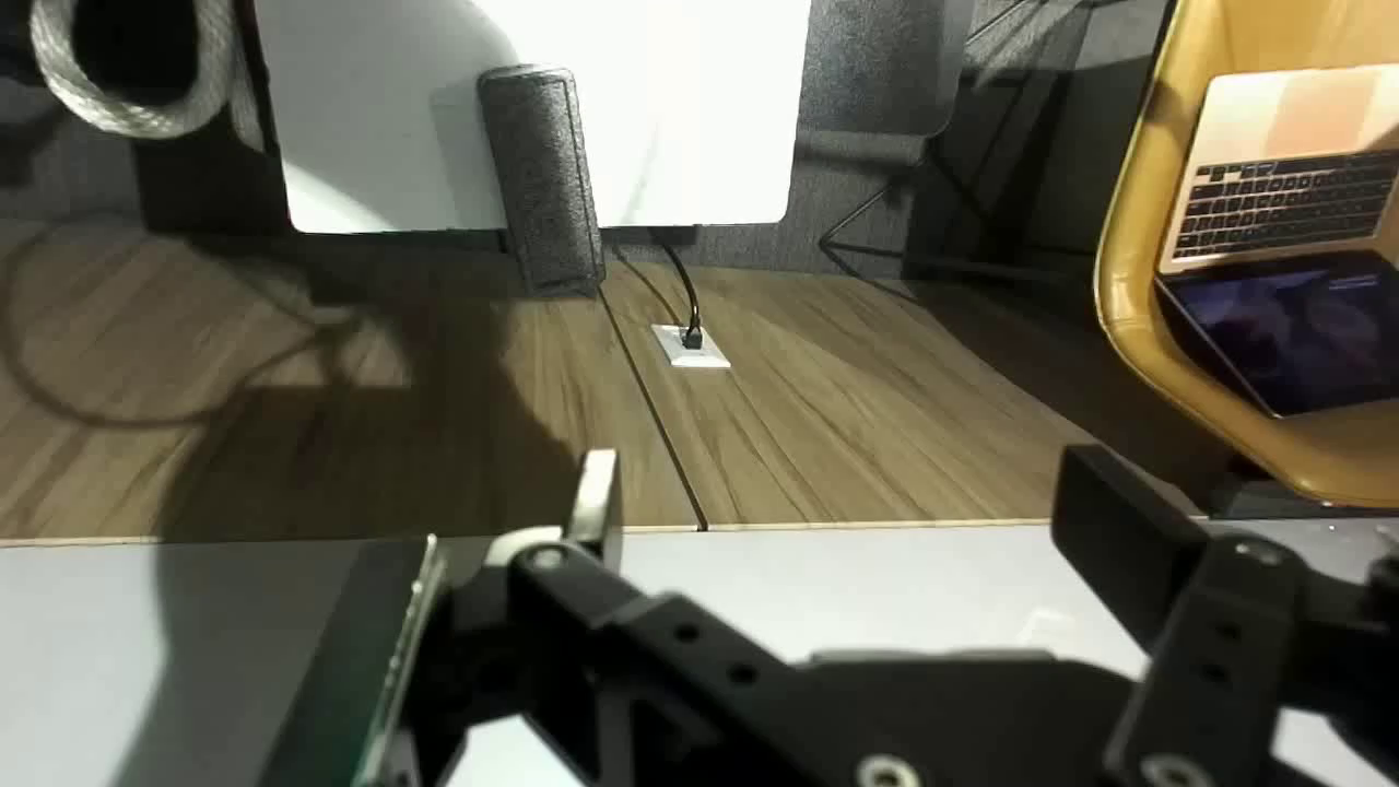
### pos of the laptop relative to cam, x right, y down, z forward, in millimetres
(577, -122, 802)

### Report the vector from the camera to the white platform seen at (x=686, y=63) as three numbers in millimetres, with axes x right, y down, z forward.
(-7, -189, 461)

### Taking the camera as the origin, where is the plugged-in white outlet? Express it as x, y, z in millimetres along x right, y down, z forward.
(-16, -47, 1112)

